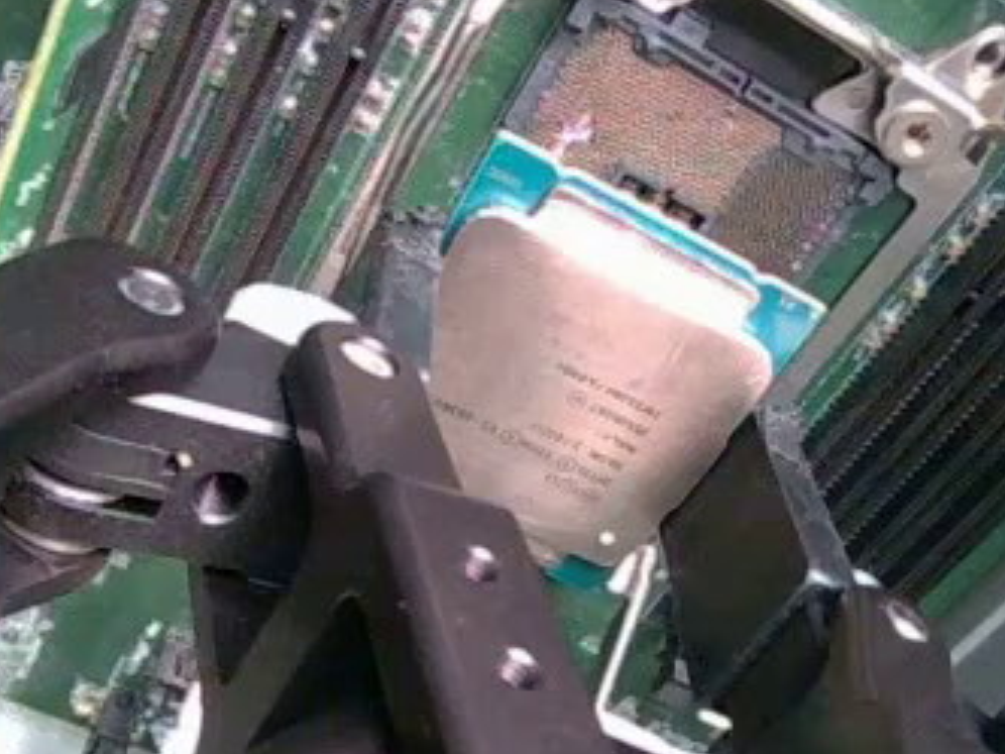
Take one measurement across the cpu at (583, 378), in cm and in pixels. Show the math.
True span: about 3.9 cm
Endpoints: (438, 296), (717, 453)
Span in the image = sqrt((717 - 438)^2 + (453 - 296)^2) = 320 px
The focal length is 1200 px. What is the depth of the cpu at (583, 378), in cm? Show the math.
Distance = focal length * true span / span in the image = 1200 * 3.9 / 320 = 14.6 cm
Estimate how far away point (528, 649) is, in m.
0.080
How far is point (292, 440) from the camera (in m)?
0.104
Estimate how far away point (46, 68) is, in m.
0.131
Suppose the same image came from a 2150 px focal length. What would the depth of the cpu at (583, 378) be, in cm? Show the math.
Distance = focal length * true span / span in the image = 2150 * 3.9 / 320 = 26.2 cm
